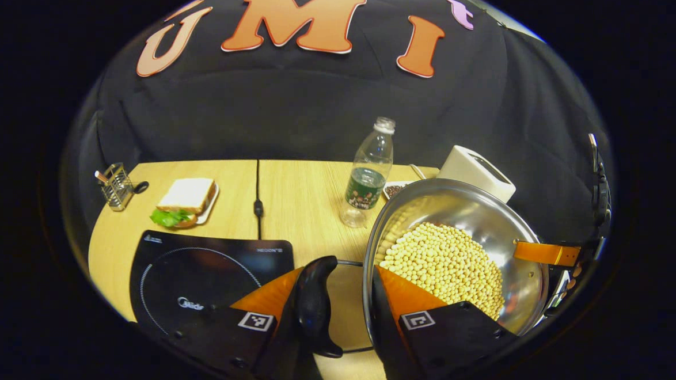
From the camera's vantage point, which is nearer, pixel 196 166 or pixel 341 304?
pixel 341 304

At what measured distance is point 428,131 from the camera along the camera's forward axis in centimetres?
59.2

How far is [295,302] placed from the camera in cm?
8.7

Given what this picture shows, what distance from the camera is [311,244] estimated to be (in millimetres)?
289

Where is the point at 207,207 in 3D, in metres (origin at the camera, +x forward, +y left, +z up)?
(0.280, 0.245, -0.038)

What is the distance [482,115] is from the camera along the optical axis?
1.823ft

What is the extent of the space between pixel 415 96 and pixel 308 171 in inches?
17.06

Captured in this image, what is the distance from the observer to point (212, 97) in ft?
1.156

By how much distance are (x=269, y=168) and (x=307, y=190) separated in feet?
0.430

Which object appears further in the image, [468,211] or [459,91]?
[459,91]

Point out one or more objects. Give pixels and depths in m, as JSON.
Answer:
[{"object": "induction cooktop", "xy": [208, 280], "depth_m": 0.148}, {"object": "desk", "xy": [306, 190], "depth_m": 0.404}]

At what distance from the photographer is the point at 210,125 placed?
409 mm

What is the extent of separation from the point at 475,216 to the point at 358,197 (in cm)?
18.5

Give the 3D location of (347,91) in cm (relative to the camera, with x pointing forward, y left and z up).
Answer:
(44.1, -2.7, 30.7)

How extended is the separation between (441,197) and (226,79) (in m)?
0.556

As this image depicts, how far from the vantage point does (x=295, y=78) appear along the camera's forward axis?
0.383 meters

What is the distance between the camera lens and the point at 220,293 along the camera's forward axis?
142 mm

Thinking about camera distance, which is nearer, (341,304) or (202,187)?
(341,304)
